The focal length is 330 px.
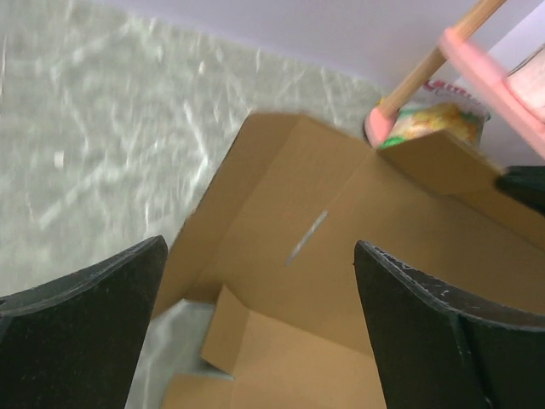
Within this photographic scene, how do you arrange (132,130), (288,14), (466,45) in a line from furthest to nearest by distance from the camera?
(288,14) → (466,45) → (132,130)

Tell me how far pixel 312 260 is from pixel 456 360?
8.12 inches

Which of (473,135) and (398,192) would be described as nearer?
(398,192)

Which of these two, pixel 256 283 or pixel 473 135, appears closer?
pixel 256 283

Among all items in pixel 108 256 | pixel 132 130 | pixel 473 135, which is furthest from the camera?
pixel 473 135

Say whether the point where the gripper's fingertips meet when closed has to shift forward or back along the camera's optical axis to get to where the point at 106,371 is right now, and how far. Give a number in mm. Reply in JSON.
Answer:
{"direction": "back", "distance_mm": 50}

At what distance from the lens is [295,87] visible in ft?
1.89

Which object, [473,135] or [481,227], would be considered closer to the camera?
[481,227]

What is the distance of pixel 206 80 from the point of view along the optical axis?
46.8cm

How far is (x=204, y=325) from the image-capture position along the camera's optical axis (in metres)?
0.28

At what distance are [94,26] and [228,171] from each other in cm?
35.8

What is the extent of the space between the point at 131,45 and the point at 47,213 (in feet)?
0.88

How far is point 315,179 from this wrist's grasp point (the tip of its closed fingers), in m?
0.10

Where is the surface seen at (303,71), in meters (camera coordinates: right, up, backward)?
(0.060, 0.254, -0.623)

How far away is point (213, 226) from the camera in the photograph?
0.762ft

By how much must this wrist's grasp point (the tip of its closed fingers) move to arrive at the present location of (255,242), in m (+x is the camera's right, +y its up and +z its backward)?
(-0.007, -0.010, -0.109)

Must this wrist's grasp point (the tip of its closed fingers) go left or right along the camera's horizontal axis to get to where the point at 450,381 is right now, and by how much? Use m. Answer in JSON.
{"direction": "right", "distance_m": 0.044}

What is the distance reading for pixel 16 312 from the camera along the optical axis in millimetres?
67

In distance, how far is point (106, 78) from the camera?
1.248ft

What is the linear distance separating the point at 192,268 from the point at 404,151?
0.17m

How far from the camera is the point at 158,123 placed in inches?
15.02

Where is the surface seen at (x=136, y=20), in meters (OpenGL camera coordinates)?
(-0.190, 0.261, -0.464)

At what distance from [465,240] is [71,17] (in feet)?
1.63

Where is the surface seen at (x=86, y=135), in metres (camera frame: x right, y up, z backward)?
(-0.184, 0.070, -0.329)

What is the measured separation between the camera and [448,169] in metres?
0.20

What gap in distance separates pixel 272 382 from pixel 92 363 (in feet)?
0.73

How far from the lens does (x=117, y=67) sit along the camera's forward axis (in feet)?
1.31
